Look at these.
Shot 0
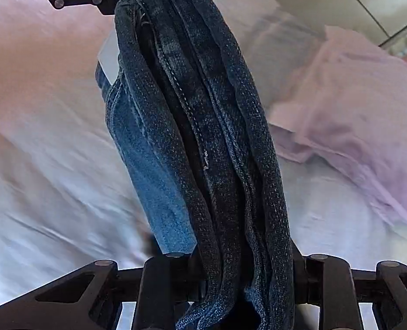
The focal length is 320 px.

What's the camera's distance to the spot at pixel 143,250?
~51.8 centimeters.

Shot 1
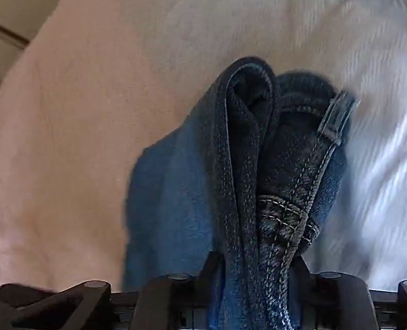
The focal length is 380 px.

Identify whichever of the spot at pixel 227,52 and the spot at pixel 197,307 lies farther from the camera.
The spot at pixel 227,52.

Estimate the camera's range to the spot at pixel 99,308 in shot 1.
~8.4 centimeters.

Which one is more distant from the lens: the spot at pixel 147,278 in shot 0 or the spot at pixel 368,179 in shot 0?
The spot at pixel 368,179 in shot 0.

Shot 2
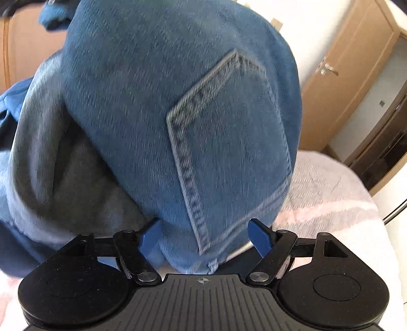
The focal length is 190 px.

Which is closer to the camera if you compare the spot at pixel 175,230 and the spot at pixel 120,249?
The spot at pixel 120,249.

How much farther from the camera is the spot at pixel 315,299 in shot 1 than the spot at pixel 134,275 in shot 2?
3.1 centimeters.

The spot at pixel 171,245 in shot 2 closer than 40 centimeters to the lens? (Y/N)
Y.

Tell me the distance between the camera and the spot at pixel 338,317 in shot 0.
~6.1 centimeters.

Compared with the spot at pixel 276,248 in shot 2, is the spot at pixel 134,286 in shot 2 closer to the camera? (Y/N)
Y.

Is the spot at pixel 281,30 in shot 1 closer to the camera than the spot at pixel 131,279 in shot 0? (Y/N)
N.

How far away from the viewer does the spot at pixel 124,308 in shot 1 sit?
~8.8 centimeters.

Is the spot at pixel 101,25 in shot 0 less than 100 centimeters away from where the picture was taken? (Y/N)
Y.

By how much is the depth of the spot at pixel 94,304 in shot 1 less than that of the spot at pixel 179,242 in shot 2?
6.5 centimeters.

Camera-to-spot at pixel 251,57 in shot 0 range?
~102.5 centimeters.

